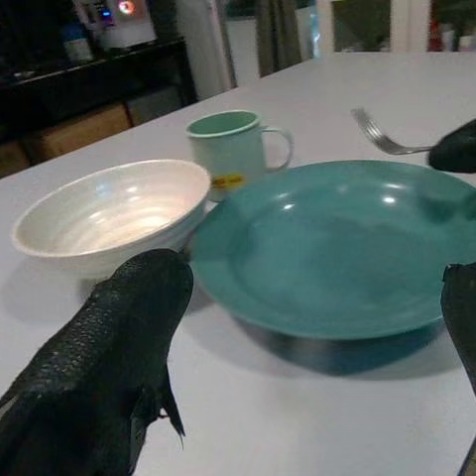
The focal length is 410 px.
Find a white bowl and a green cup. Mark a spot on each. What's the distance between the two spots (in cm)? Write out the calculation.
White bowl: pixel (118, 212), depth ≈ 36.6 cm
Green cup: pixel (226, 143), depth ≈ 37.6 cm
Difference in the image plane ≈ 11.7 cm
Depth difference = 37.6 - 36.6 = 1.0 cm
Distance = √(difference in the image plane² + depth difference²) = √(11.7² + 1.0²) = 11.7 cm
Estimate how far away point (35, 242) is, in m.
0.305
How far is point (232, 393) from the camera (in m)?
0.228
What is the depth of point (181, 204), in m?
0.354
